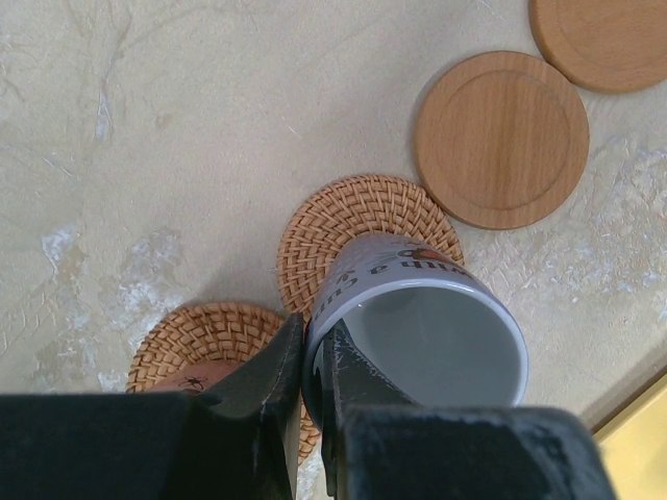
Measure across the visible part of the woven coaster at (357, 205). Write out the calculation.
True size: about 8.9 cm
Edges: (277, 265), (439, 208)
Apparent size = sqrt((439 - 277)^2 + (265 - 208)^2) = 172 px
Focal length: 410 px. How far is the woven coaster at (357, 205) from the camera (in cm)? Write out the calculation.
Distance = focal length * true size / apparent size = 410 * 8.9 / 172 = 21.2 cm
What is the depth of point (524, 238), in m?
0.216
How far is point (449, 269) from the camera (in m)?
0.126
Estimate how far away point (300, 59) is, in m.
0.206
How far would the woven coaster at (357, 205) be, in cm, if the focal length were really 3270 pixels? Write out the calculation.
Distance = focal length * true size / apparent size = 3270 * 8.9 / 172 = 169.2 cm
